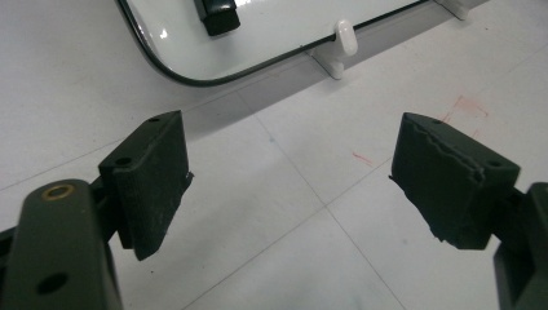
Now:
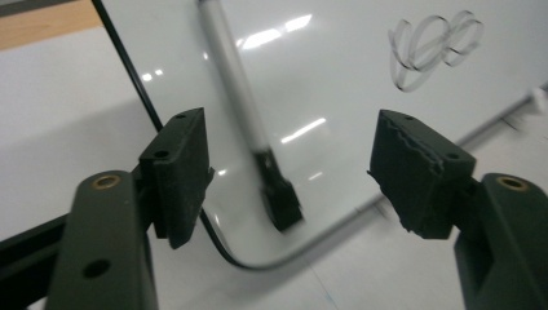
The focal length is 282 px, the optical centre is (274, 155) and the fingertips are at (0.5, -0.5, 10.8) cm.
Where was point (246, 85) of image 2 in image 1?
out of view
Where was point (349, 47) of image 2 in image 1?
out of view
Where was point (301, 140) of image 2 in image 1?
out of view
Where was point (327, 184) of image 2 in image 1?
[268, 6]
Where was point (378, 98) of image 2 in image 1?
out of view
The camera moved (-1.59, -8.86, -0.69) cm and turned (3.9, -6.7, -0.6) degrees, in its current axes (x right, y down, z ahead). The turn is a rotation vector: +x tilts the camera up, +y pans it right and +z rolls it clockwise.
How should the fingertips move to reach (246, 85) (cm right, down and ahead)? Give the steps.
In image 1: out of view, so can't triangulate
Depth by eye ≈ 14.0 cm
Right of the camera = (x − centre x) × depth / focal length = (246 − 274) × 14.0 / 282 = -1.4 cm
Down from the camera = (y − centre y) × depth / focal length = (85 − 155) × 14.0 / 282 = -3.5 cm
Offset = (right, down, depth) − fingertips = (-1.4, -3.5, 14.0) − (0.5, -0.5, 10.8) = (-1.9, -3.0, 3.2) cm
Would the fingertips close on that exact spot? no
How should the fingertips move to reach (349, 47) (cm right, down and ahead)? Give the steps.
In image 1: out of view, so can't triangulate
Depth by eye ≈ 16.3 cm
Right of the camera = (x − centre x) × depth / focal length = (349 − 274) × 16.3 / 282 = 4.3 cm
Down from the camera = (y − centre y) × depth / focal length = (47 − 155) × 16.3 / 282 = -6.2 cm
Offset = (right, down, depth) − fingertips = (4.3, -6.2, 16.3) − (0.5, -0.5, 10.8) = (3.8, -5.7, 5.5) cm
Would the fingertips close on that exact spot? no
